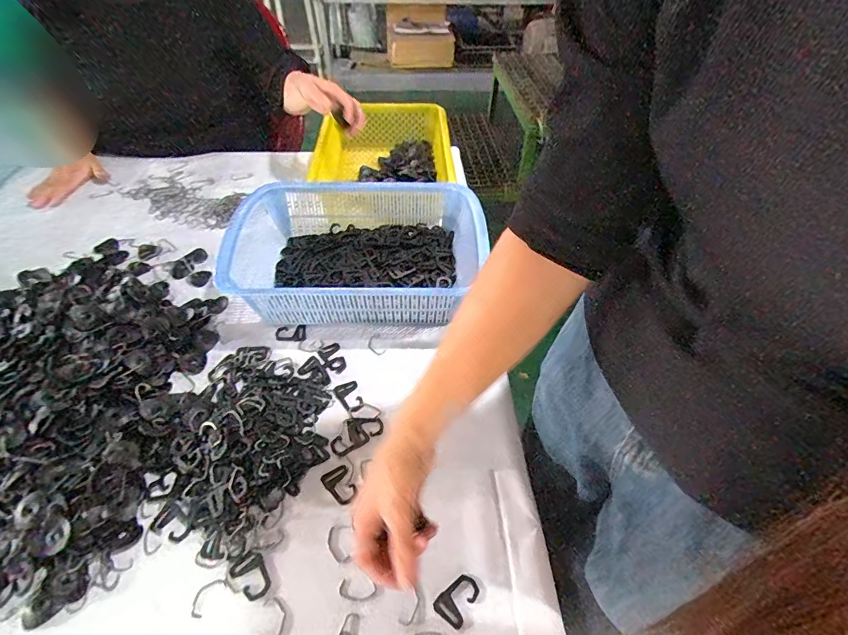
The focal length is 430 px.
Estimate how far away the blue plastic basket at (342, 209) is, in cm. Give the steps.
Edges: (218, 254), (489, 254)
Physical size ≈ 41.1 cm
Apparent size = 489 - 218 = 271 px
Depth = focal length · physical size / apparent size = 430 · 41.1 / 271 = 65.2 cm
